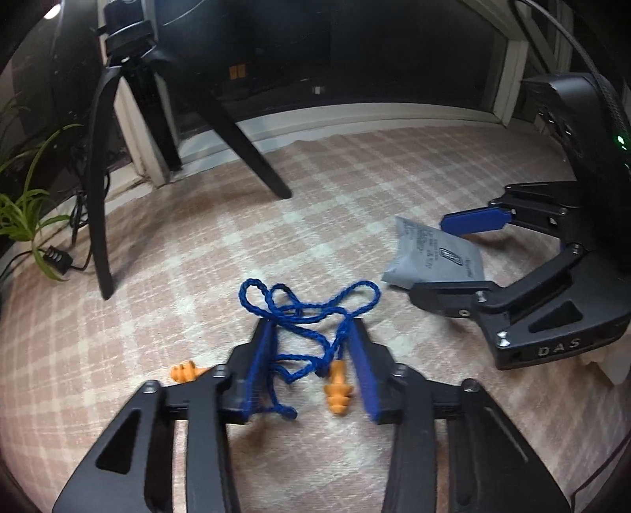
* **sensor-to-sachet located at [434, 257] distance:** 144 millimetres.
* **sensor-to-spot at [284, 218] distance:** 188 millimetres.
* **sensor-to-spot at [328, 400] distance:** 102 millimetres.
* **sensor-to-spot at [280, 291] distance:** 146 millimetres.
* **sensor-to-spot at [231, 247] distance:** 169 millimetres.
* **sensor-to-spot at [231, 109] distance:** 254 millimetres.
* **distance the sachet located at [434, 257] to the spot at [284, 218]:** 115 millimetres.
